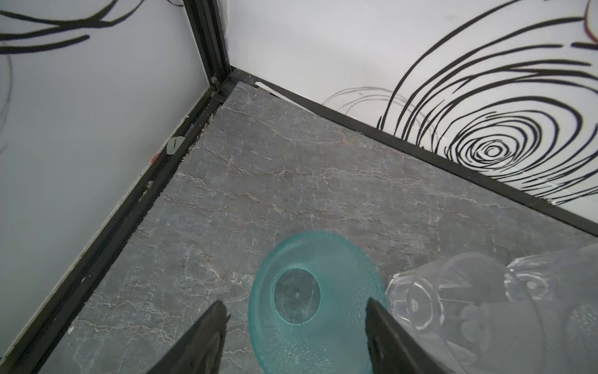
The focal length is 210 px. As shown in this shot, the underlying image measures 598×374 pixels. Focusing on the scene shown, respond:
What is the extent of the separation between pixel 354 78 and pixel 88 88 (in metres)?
0.30

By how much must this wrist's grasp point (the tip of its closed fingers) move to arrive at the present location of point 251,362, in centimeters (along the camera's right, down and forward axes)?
(-4.2, 10.1, 10.3)

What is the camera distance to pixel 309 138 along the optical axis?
0.29 metres

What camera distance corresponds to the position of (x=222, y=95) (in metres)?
0.32

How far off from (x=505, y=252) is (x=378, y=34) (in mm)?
300

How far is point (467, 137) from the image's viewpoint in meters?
0.30

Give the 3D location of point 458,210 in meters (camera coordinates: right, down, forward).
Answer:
(0.217, 0.026, 0.281)

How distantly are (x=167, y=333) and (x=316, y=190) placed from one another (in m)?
0.20

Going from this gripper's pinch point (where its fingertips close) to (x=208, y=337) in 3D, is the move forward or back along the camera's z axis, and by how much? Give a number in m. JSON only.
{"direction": "back", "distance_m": 0.020}

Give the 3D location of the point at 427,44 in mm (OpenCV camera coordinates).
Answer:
(149, -156, 239)

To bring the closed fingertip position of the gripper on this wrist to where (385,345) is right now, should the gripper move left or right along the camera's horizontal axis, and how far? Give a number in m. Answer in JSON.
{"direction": "right", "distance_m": 0.032}

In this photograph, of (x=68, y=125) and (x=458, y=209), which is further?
(x=458, y=209)

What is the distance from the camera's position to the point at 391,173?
11.36 inches

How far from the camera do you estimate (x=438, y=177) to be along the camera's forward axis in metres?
0.30

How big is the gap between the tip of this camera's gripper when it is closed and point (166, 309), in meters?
0.18

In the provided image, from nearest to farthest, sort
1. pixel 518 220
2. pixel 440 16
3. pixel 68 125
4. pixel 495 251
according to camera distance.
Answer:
pixel 68 125
pixel 440 16
pixel 495 251
pixel 518 220

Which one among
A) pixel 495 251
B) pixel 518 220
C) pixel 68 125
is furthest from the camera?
pixel 518 220

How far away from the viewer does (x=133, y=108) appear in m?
0.25

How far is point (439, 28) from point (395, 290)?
271 mm

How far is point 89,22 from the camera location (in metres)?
0.18

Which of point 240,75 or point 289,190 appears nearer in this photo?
point 289,190

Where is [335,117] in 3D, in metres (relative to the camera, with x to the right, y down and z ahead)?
(0.060, -0.106, 0.330)

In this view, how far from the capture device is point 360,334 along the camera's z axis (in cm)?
11.5

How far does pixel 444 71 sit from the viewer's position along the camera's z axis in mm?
253

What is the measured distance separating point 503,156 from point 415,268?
216 millimetres

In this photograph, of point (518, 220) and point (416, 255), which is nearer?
point (416, 255)
